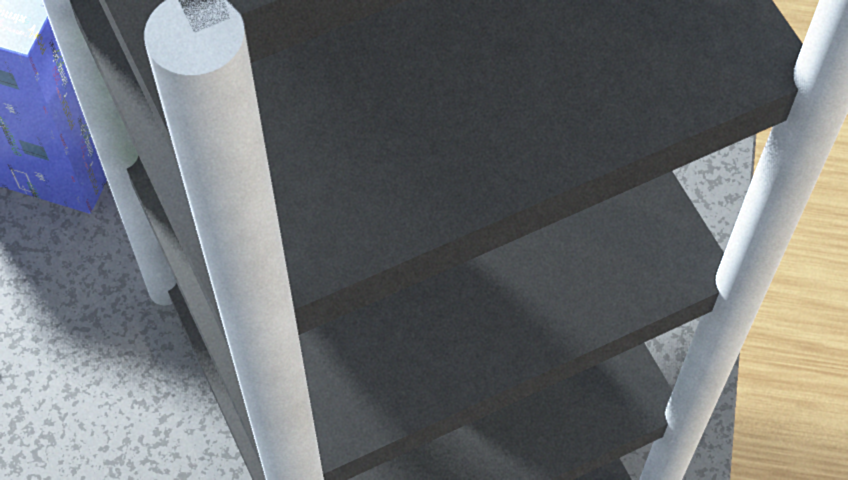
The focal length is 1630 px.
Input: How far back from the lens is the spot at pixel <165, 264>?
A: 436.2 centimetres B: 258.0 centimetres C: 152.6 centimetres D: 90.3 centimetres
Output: D
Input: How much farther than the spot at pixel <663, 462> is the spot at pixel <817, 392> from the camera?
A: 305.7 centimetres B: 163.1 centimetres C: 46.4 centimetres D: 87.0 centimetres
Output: D
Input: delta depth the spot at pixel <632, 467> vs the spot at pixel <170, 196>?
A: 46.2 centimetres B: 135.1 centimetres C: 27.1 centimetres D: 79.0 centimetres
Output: C
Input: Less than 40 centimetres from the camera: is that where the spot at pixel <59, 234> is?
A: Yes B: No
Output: B
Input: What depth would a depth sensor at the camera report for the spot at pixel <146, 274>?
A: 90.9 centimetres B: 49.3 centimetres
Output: A
